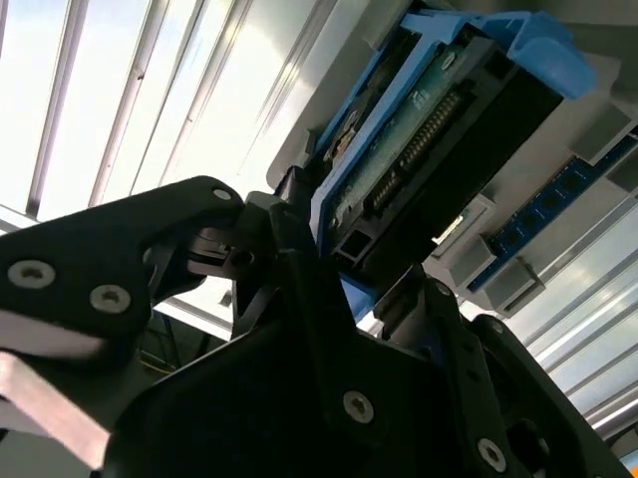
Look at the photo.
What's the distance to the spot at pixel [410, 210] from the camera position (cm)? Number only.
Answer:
10.4
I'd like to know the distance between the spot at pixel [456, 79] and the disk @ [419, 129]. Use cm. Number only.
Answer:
1.5
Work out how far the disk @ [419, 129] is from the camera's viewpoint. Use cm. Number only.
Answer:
10.2
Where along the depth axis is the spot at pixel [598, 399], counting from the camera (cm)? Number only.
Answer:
37.2
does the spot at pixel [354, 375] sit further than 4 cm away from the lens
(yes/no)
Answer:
Yes.
